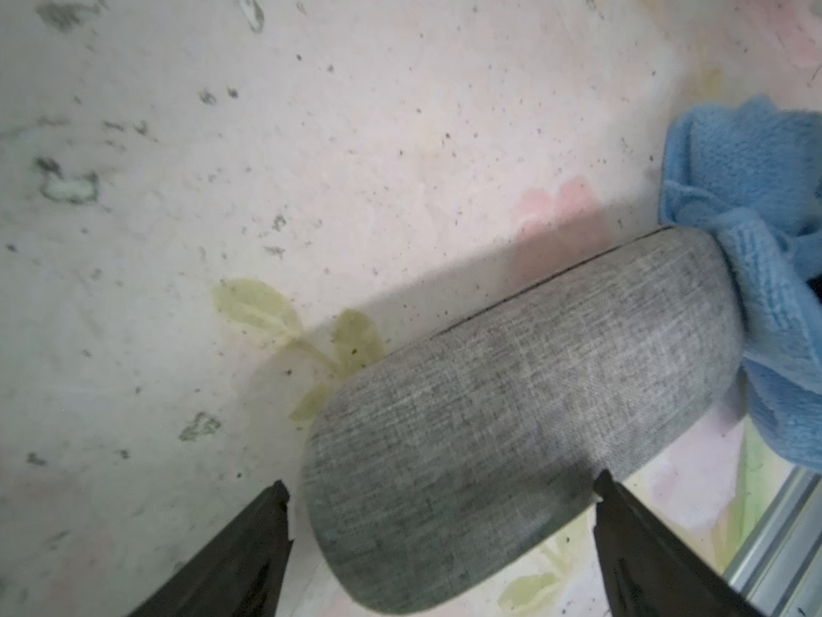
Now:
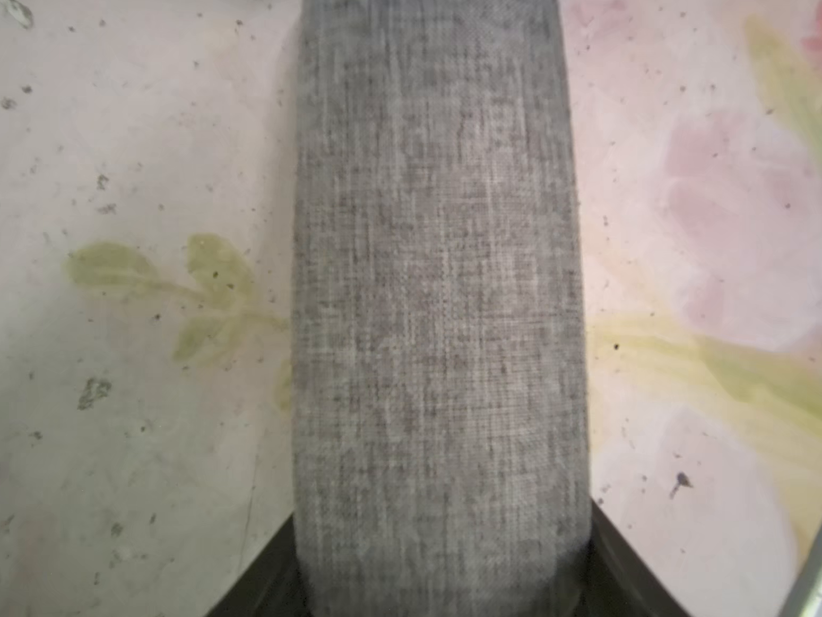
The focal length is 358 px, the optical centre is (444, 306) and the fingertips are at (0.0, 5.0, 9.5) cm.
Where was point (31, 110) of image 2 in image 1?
[229, 116]
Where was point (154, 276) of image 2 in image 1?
[299, 333]
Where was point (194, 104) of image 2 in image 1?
[387, 189]
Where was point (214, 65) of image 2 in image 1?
[415, 162]
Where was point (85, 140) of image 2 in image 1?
[275, 174]
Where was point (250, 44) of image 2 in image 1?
[449, 159]
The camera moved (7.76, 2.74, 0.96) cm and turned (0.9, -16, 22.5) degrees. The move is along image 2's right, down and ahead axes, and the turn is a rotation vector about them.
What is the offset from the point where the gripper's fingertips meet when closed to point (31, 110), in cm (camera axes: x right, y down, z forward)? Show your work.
In image 1: (229, 116)
Lens distortion: small
Without the rotation = (229, 116) rotated by (-0.9, 16, -22.5) degrees = (302, 213)
Parallax in x = 302 − 31 = 271 px
Pixels from centre = 302 − 444 = -142 px
Depth = (focal length × move right − pixels from centre × move ahead) / parallax = (358 × 7.76 − (-142) × 0.96) / 271 = (2778.08 − (-136.32)) / 271 = 2914.4 / 271 = 10.8 cm
Right of the camera ≈ -12.6 cm
Down from the camera ≈ -5.6 cm
From the fingertips = (right, down, depth) − fingertips = (-12.6, -5.6, 10.8) − (0.0, 5.0, 9.5) = (-12.6, -10.6, 1.3) cm
Would closing now pinch that exact spot? no
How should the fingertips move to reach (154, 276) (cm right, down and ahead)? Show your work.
In image 1: (299, 333)
Lens distortion: small
Without the rotation = (299, 333) rotated by (-0.9, 16, -22.5) degrees = (424, 368)
Parallax in x = 424 − 154 = 270 px
Pixels from centre = 424 − 444 = -20 px
Depth = (focal length × move right − pixels from centre × move ahead) / parallax = (358 × 7.76 − (-20) × 0.96) / 270 = (2778.08 − (-19.2)) / 270 = 2797.28 / 270 = 10.4 cm
Right of the camera = (x − centre x) × depth / focal length = (154 − 444) × 10.4 / 358 = -8.4 cm
Down from the camera = (y − centre y) × depth / focal length = (276 − 306) × 10.4 / 358 = -0.9 cm
From the fingertips = (right, down, depth) − fingertips = (-8.4, -0.9, 10.4) − (0.0, 5.0, 9.5) = (-8.4, -5.9, 0.9) cm
Would closing now pinch that exact spot? no
